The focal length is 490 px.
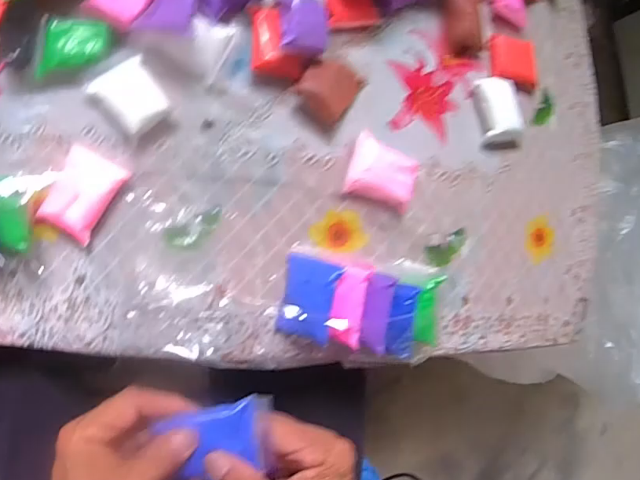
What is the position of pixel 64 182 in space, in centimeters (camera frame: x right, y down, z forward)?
(-19.3, -4.5, 33.1)

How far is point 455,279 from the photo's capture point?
454 millimetres

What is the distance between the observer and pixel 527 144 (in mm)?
471

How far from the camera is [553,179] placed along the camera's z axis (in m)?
0.487

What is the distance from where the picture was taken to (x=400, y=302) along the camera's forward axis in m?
0.391

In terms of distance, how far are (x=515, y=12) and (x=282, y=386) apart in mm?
466

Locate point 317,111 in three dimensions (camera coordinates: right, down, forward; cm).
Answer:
(0.0, -10.3, 38.4)

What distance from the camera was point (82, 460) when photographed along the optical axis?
234 mm

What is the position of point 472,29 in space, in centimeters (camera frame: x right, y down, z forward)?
(16.3, -20.1, 43.5)

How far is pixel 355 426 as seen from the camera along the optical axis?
0.517 metres

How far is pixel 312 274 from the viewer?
379mm

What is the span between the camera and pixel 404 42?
1.393ft

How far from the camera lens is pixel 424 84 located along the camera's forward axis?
0.434 meters
